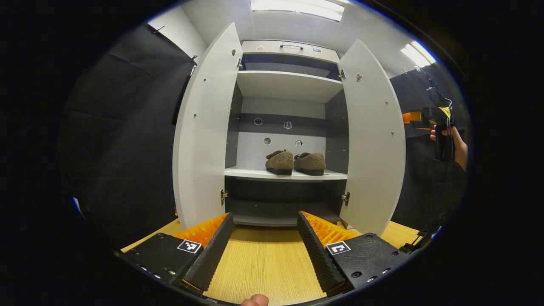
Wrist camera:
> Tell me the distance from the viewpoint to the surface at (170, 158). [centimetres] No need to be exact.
78 cm
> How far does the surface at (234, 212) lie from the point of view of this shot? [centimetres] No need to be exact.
50 cm
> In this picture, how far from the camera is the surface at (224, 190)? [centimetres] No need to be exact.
46 cm
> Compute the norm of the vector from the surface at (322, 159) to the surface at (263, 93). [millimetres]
469 mm
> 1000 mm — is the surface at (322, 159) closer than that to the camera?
Yes
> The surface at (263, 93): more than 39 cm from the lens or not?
Yes
